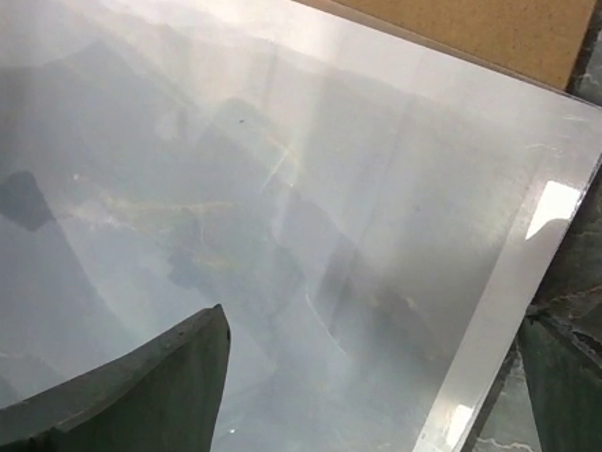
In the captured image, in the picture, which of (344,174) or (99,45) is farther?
(99,45)

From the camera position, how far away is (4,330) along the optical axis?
28.0 centimetres

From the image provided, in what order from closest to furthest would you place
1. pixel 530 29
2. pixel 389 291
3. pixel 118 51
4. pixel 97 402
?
1. pixel 97 402
2. pixel 530 29
3. pixel 389 291
4. pixel 118 51

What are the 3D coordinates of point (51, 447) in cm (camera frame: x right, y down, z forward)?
(-2.9, 2.6, 7.3)

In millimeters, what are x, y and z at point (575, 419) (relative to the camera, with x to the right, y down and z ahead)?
(50, 35, 101)

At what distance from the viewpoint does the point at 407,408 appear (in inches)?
6.56

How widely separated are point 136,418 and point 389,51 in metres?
0.115

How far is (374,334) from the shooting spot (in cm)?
17.1

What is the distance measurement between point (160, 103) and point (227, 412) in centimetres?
11.0

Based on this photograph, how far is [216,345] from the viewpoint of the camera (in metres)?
0.140

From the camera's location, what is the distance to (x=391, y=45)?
16.3 centimetres

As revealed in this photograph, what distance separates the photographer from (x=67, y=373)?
25.6 cm

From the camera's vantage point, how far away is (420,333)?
0.163m

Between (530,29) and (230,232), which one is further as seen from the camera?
(230,232)

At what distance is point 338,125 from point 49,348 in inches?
6.56

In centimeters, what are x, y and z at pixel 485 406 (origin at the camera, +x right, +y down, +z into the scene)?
(5.0, 4.9, 15.4)

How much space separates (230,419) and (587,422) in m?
0.137

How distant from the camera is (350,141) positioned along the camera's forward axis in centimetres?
17.2

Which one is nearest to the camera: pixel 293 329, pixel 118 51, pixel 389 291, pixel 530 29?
pixel 530 29

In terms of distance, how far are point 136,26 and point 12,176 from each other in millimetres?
94

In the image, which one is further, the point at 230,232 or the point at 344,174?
the point at 230,232

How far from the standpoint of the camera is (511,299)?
0.147 meters

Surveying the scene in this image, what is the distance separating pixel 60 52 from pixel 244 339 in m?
0.134
